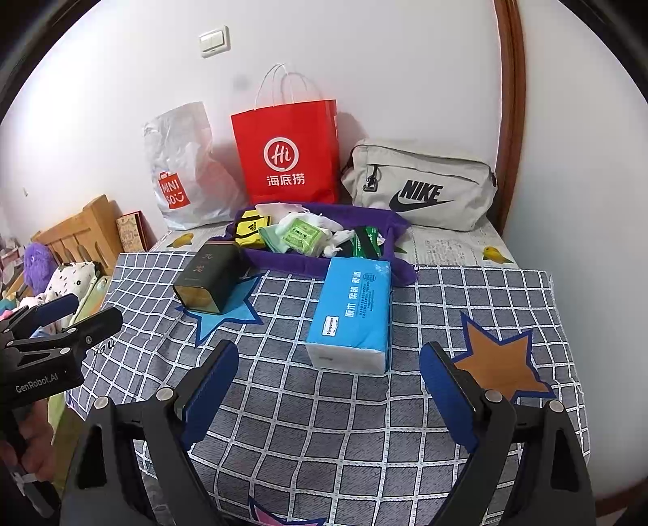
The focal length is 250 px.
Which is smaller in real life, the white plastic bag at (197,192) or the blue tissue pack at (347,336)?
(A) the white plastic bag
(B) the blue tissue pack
(B)
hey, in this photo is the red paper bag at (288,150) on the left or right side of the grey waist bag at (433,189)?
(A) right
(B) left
(B)
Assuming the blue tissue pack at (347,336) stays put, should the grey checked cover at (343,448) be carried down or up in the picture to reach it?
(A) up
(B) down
(A)
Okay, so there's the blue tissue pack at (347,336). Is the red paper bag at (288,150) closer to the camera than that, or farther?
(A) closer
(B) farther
(B)
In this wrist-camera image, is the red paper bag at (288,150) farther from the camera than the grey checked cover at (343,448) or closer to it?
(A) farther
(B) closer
(A)
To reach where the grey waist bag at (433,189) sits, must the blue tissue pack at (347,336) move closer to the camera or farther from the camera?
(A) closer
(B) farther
(B)
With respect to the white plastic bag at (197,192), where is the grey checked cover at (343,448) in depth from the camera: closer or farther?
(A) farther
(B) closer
(B)
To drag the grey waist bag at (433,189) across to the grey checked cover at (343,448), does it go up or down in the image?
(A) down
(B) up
(A)
